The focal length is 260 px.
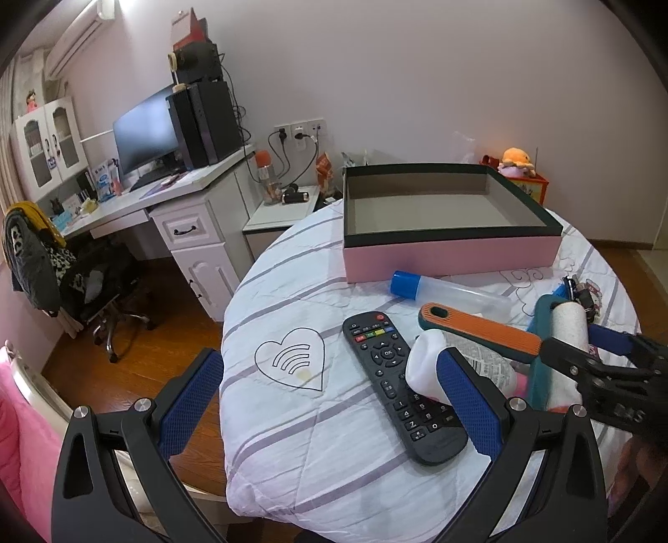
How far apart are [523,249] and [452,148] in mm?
1040

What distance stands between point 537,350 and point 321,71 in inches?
48.68

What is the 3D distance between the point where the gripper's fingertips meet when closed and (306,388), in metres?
0.083

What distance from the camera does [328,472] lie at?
0.136 metres

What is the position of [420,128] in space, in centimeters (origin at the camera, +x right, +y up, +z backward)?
(43.0, 67.9, -99.4)

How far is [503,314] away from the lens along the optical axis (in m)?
0.211

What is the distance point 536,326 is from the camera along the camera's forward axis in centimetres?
15.7

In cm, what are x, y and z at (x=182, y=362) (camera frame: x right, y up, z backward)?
(-70.0, -42.5, -105.6)

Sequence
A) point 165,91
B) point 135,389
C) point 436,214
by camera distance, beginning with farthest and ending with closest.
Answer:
1. point 135,389
2. point 165,91
3. point 436,214

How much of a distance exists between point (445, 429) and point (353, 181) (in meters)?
0.398

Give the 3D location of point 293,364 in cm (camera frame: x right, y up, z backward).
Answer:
(-2.8, -7.7, -20.9)

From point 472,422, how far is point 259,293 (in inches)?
10.00

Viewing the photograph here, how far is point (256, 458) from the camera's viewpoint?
0.149 meters

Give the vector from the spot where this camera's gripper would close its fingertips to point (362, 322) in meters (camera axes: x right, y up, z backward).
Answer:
(0.031, -0.007, -0.095)

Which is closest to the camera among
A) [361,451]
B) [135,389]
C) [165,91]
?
[361,451]

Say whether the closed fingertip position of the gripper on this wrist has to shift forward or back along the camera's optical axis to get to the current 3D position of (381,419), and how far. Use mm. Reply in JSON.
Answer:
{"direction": "forward", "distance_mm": 31}

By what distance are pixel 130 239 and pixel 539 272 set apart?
2.417 meters

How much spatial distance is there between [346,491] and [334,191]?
1211 mm

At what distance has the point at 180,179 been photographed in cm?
85.1

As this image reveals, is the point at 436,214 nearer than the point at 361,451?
No

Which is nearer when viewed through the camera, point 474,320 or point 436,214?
point 474,320

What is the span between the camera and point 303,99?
98.8 centimetres

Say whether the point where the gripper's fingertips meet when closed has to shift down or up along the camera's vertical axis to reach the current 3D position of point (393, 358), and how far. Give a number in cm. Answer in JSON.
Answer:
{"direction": "down", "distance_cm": 3.0}

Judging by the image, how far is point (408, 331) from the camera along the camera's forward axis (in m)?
0.221

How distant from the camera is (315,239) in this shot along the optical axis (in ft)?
1.170

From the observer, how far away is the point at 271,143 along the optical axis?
1.130 meters
